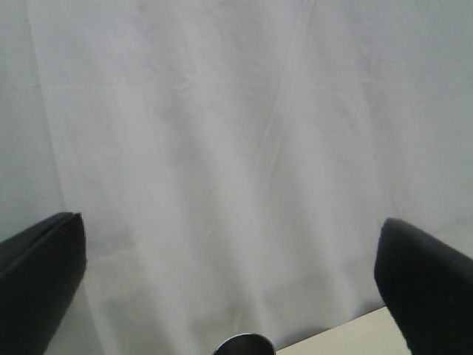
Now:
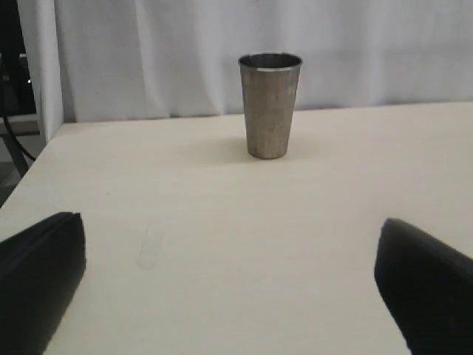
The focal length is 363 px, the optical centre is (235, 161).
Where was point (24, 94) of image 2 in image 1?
out of view
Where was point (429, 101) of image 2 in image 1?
hidden
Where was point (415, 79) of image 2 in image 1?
hidden
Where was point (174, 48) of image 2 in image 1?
[140, 334]
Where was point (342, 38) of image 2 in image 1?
[300, 267]
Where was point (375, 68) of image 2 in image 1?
[340, 282]
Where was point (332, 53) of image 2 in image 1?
[295, 283]
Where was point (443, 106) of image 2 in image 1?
hidden
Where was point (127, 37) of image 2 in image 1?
[90, 342]
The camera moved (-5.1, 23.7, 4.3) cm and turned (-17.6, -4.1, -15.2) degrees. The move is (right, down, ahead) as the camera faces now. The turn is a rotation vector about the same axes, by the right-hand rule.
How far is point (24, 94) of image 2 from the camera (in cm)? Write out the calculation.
In image 1: out of view, so can't triangulate
Depth by eye ≈ 71.3 cm
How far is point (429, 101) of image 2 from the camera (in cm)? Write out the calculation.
In image 1: hidden, so can't triangulate
Depth by eye ≈ 73.3 cm
